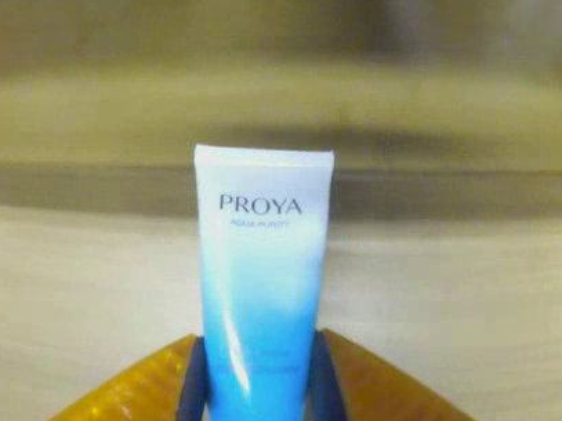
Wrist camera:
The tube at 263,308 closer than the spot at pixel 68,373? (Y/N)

Y.

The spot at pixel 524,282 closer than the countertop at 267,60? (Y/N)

N.

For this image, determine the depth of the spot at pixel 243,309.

Estimated at 12.5 cm.

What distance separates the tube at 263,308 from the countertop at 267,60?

I get 14.5 cm.

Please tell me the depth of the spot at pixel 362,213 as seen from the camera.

29.4 cm.

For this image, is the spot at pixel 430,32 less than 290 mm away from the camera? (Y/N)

Y.

